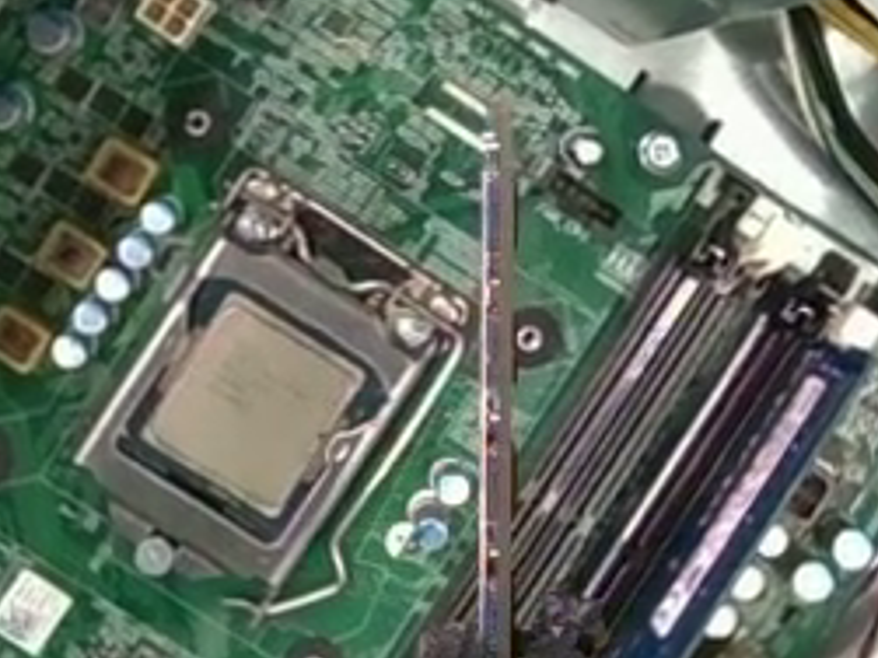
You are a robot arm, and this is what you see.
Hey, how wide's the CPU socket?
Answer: approximately 47 millimetres
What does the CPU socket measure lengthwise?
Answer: approximately 67 millimetres
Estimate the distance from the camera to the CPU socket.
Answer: approximately 258 millimetres
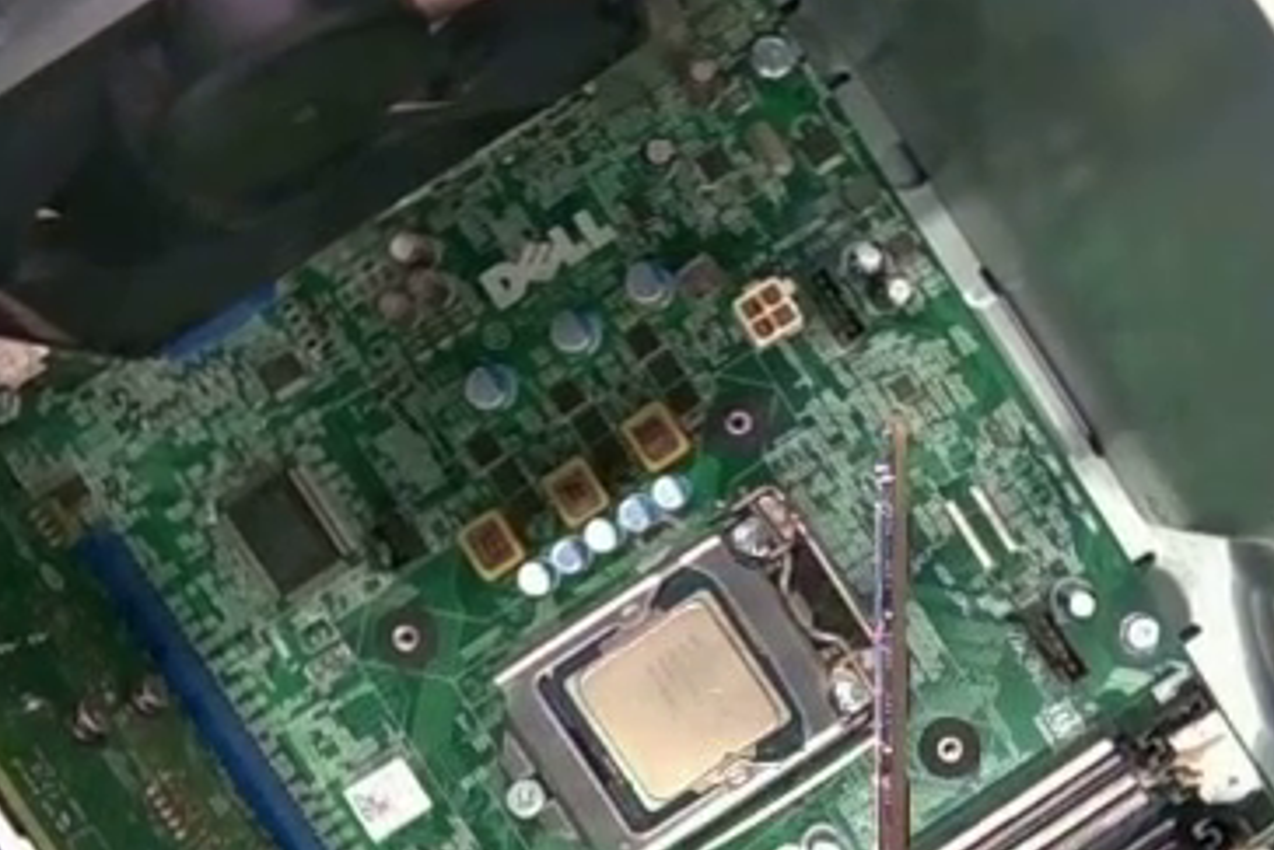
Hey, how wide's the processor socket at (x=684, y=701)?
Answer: approximately 46 millimetres
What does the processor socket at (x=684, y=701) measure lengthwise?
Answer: approximately 68 millimetres
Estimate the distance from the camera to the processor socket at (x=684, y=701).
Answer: approximately 262 millimetres
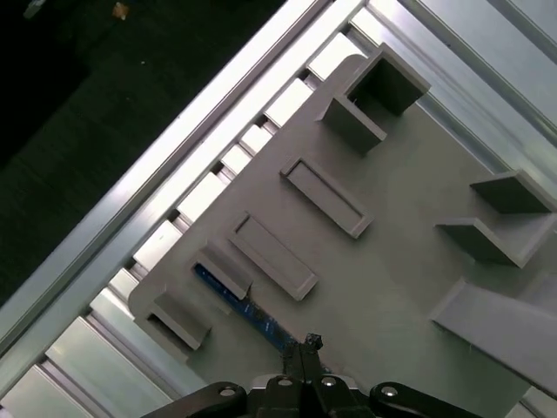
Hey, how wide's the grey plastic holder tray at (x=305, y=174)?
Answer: approximately 17 millimetres
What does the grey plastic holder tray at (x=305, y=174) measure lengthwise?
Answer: approximately 57 millimetres
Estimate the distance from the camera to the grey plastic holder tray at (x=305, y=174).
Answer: approximately 197 millimetres
